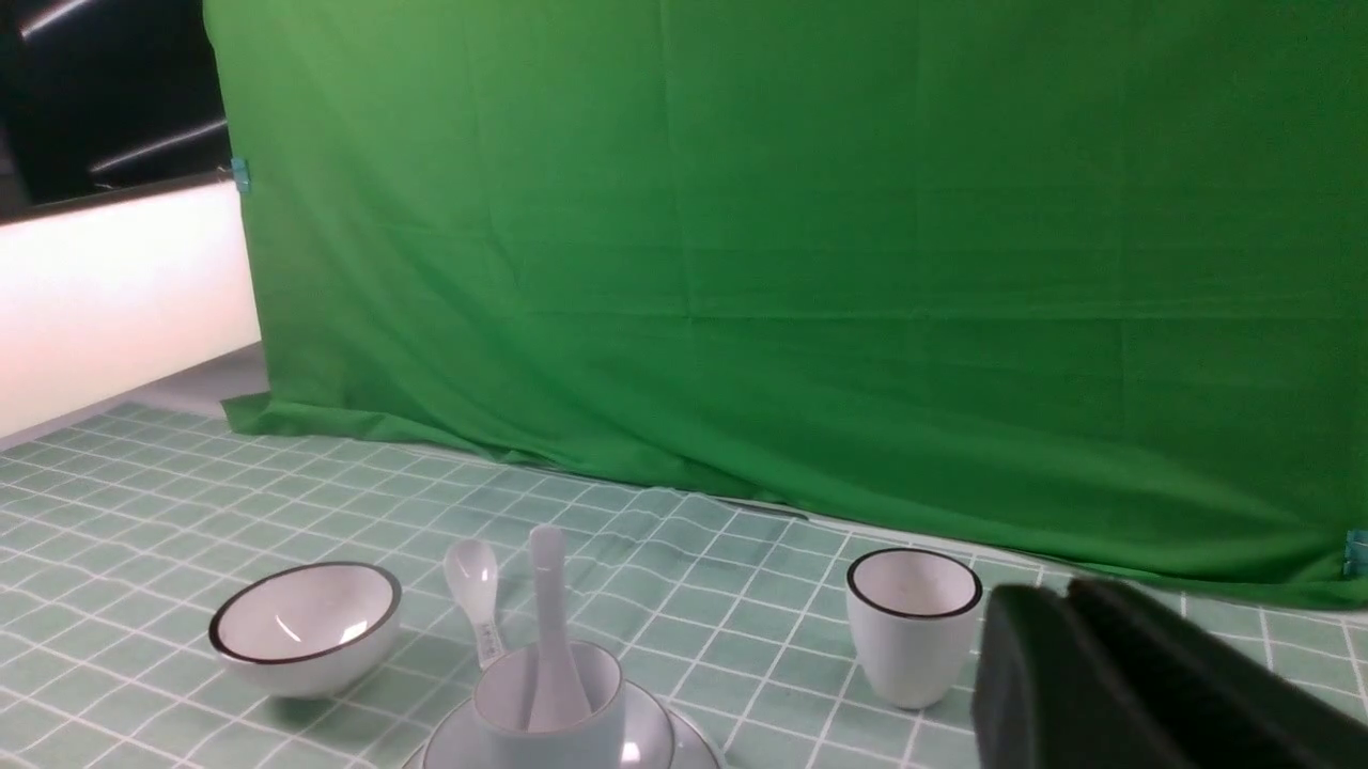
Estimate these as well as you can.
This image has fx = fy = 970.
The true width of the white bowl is 11.3 centimeters.
